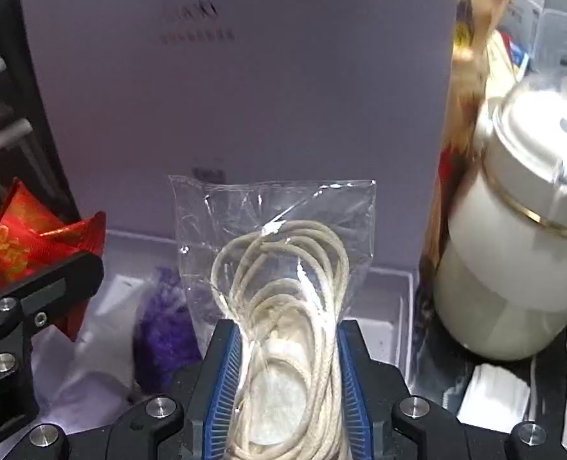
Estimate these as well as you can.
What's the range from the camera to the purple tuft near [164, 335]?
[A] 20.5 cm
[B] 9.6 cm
[A]
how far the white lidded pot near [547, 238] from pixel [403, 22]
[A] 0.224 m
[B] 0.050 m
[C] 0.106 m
[C]
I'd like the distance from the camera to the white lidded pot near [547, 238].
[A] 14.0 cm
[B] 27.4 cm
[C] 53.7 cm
[A]
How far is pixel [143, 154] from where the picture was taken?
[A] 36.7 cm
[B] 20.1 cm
[B]
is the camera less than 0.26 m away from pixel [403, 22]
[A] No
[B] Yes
[B]
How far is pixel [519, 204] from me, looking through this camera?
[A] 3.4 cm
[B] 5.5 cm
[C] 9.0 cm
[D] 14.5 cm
[D]
